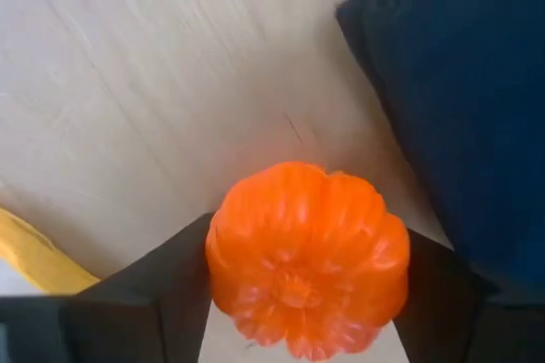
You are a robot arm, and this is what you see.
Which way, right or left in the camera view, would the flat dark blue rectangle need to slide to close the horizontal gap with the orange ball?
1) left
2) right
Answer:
1
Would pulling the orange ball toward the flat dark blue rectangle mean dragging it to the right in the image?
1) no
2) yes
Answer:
2
